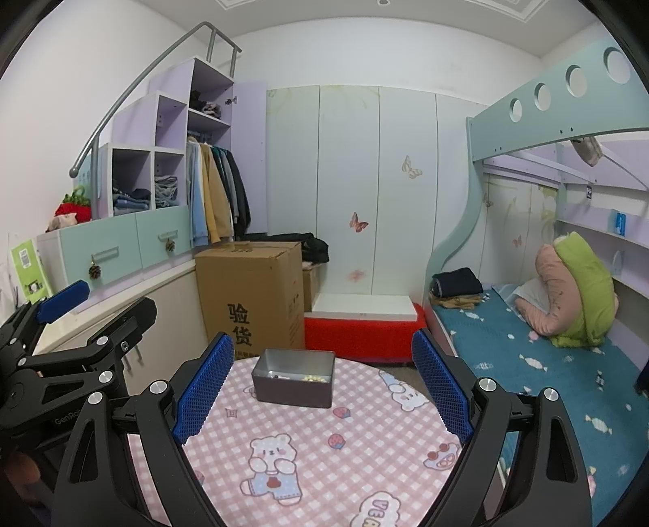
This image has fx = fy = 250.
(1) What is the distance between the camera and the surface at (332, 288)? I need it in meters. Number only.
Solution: 1.819
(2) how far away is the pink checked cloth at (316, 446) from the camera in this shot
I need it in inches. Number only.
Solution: 13.0
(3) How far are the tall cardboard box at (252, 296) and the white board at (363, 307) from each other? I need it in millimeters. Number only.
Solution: 763
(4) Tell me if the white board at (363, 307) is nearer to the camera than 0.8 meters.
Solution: No
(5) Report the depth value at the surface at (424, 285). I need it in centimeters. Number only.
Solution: 169.6
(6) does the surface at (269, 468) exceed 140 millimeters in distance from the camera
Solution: Yes
